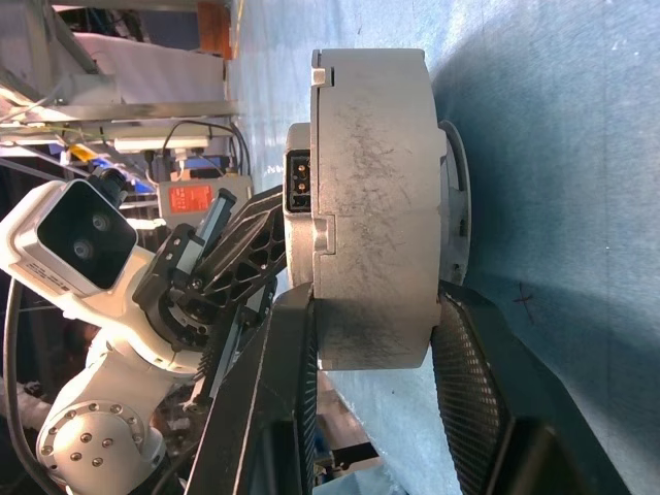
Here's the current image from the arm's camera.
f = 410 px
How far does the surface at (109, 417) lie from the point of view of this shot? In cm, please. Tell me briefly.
Approximately 22.8 cm.

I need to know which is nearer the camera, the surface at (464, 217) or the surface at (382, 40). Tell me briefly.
The surface at (464, 217) is closer.

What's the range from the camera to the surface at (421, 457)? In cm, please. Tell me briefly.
Approximately 17.5 cm.

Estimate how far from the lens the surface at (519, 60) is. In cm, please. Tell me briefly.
Around 9.5 cm.

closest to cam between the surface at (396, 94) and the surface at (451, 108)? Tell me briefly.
It looks like the surface at (396, 94) is nearer.

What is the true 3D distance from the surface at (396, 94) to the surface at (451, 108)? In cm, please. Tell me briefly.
Estimated: 4.3 cm.

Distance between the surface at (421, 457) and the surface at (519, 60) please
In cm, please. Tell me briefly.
They're about 15.6 cm apart.

